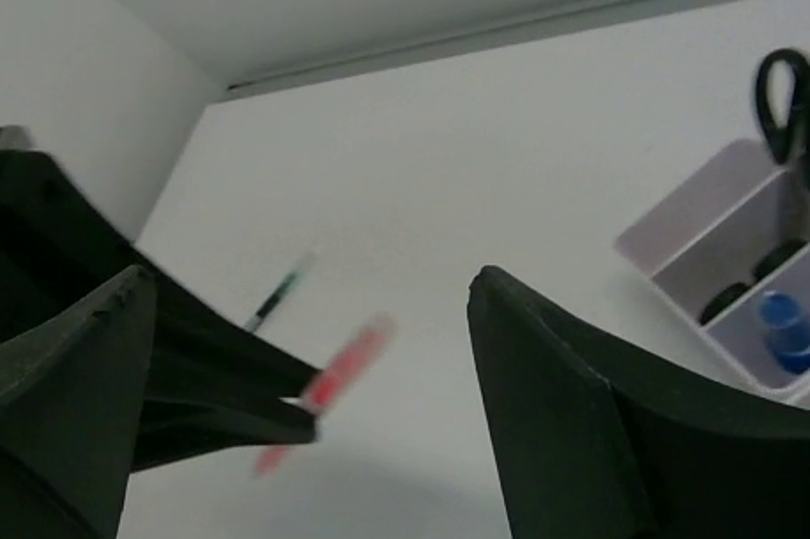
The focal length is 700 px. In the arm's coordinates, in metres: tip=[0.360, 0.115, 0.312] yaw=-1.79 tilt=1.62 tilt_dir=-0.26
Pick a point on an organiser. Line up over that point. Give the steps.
Organiser: pixel (711, 250)
Spot straight below the gripper: below the picture
Error right in the picture ≈ 0.057 m
Error up in the picture ≈ 0.129 m
Picture right, in the arm's axes = (cos(yaw), sin(yaw)) = (cos(-1.79), sin(-1.79)) = (-0.217, -0.976)
Picture up, in the arm's axes = (-sin(yaw), cos(yaw)) = (0.976, -0.217)
Move = error right * picture right + error up * picture up = 0.057 * (-0.217, -0.976) + 0.129 * (0.976, -0.217) = (0.114, -0.084) m
New position = tip + move = (0.360, 0.115) + (0.114, -0.084) = (0.474, 0.031) m
Distance to move = sqrt(0.114^2 + (-0.084)^2) = 0.142 m
Lined up to begin with (within 0.02 m)? 0.142 >= 0.02, so no
